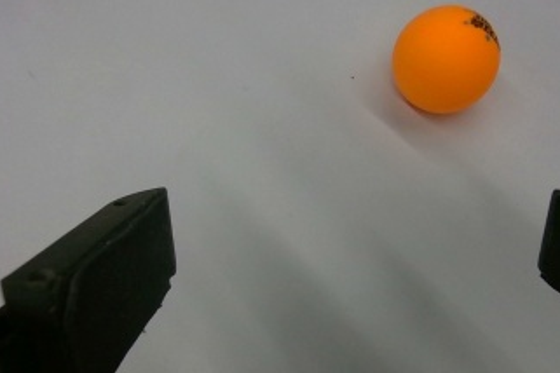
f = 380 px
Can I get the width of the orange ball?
37 mm

